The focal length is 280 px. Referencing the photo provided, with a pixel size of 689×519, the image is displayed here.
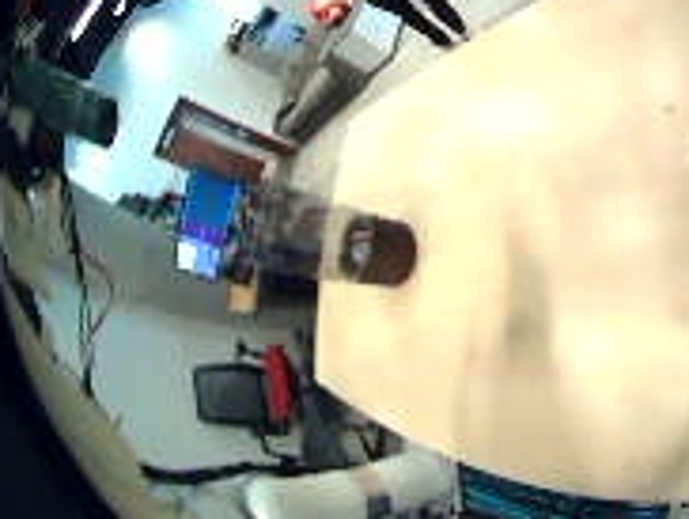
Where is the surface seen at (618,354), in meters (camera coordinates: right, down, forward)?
(0.239, 0.117, 0.191)

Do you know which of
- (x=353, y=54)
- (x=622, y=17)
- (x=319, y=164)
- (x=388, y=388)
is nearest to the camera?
(x=622, y=17)

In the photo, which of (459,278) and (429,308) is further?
(429,308)

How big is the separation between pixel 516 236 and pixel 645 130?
20.5 cm

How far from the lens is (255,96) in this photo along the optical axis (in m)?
3.883

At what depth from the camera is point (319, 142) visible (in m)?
3.598

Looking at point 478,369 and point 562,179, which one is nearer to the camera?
point 562,179

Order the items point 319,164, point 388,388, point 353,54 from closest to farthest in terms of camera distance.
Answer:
point 388,388 → point 353,54 → point 319,164

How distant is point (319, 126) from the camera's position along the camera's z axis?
3797 millimetres

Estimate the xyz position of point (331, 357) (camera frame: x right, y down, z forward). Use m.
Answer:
(-0.044, 0.233, 0.737)

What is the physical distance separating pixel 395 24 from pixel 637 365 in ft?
10.858

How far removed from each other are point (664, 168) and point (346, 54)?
300.2 centimetres

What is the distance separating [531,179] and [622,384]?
0.863 feet

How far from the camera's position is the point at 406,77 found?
6.735 feet

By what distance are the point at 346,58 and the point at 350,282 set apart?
110.77 inches

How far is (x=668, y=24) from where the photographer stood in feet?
0.312

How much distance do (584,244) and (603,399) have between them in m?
0.170

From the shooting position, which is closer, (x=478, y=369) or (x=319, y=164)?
(x=478, y=369)

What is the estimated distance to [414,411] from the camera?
0.460 m

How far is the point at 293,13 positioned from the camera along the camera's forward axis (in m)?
3.020

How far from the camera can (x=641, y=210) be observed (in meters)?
0.167

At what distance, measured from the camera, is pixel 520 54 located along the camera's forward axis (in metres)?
0.312

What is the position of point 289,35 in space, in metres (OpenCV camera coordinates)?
(-1.097, -2.883, 3.460)
